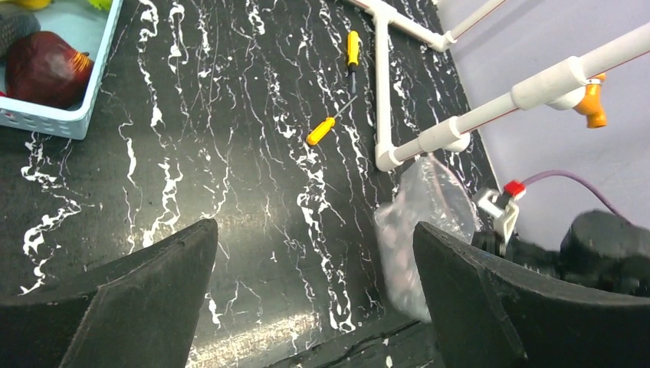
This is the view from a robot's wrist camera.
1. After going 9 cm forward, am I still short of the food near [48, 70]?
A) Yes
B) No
A)
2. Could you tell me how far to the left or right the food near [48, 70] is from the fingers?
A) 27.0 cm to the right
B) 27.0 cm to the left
B)
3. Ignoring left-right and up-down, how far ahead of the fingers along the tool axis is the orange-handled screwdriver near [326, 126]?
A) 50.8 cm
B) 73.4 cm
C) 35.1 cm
C)
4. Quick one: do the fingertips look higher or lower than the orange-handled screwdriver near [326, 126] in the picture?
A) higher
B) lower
B)
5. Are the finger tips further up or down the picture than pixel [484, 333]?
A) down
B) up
B)
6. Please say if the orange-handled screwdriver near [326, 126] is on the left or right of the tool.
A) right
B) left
A)
